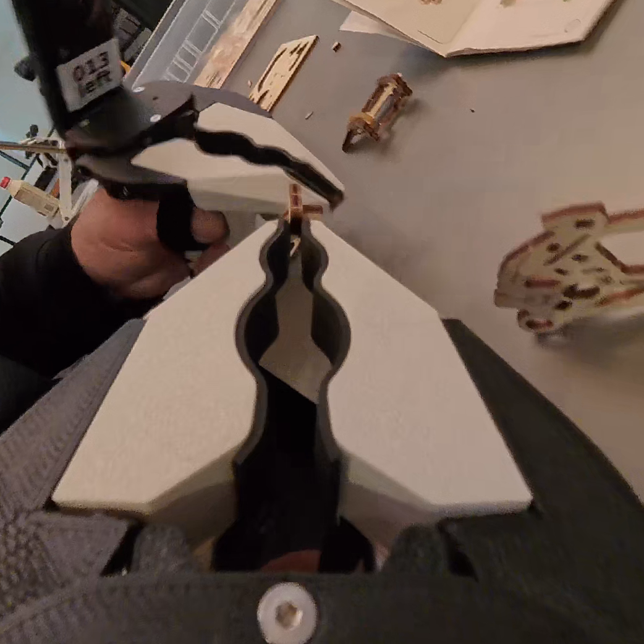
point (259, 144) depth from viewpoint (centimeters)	23.0
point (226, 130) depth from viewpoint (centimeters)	24.2
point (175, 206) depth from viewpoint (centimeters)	24.2
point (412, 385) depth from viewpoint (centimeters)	8.3
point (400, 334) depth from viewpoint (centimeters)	9.3
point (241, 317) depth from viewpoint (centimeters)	9.4
